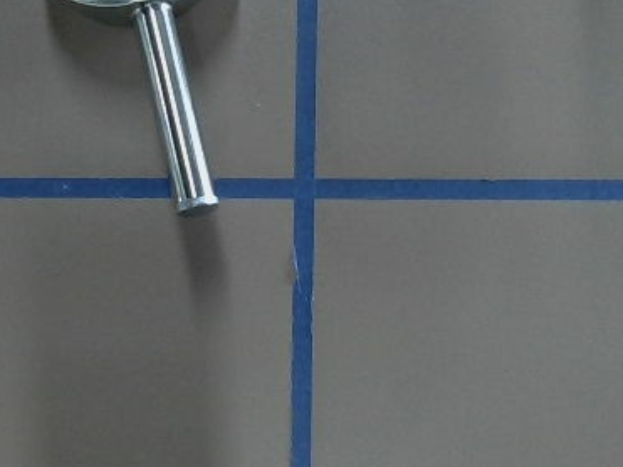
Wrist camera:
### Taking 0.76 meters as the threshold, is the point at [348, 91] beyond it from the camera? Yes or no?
No

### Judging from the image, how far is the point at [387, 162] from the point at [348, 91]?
Somewhere around 0.040 meters.

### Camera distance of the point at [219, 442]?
Roughly 0.374 meters from the viewpoint.

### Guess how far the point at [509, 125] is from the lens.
0.386 meters from the camera.

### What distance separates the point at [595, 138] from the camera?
Depth: 0.386 meters.

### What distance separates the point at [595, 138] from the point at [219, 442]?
Roughly 0.233 meters in a straight line.

